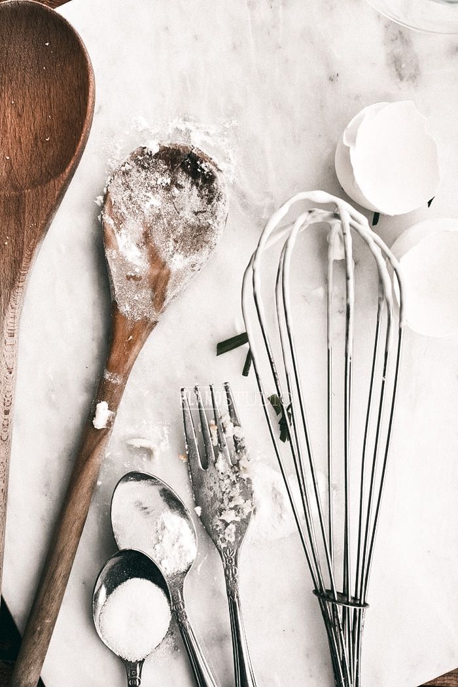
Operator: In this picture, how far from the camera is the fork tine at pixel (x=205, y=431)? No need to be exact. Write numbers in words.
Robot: twelve inches
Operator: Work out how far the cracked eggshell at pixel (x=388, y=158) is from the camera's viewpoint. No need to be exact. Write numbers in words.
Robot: twelve inches
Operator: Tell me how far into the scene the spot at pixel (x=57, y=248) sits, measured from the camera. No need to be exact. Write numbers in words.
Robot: thirteen inches
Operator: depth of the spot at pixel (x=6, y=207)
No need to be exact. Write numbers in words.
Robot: twelve inches
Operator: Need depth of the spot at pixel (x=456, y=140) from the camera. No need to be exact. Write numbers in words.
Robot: thirteen inches
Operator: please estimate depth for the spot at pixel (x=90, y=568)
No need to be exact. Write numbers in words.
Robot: thirteen inches
